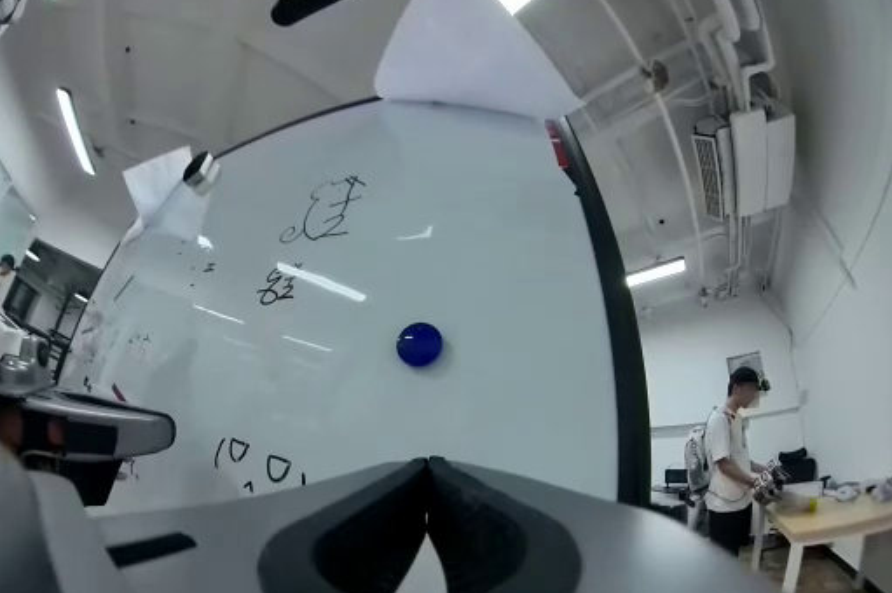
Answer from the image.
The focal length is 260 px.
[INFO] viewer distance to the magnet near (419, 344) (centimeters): 16
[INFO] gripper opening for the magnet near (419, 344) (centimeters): 3
